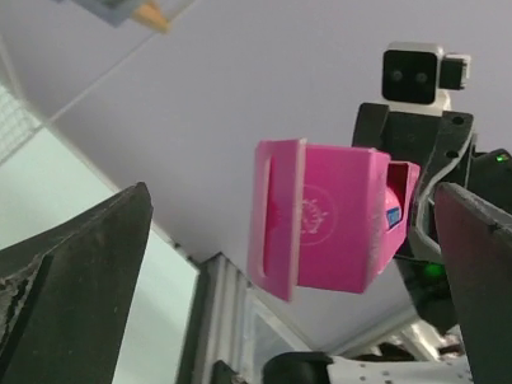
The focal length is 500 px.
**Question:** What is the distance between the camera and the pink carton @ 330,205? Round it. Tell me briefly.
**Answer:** Its depth is about 12cm.

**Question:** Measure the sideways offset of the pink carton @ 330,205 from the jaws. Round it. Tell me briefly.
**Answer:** Probably 1cm to the right.

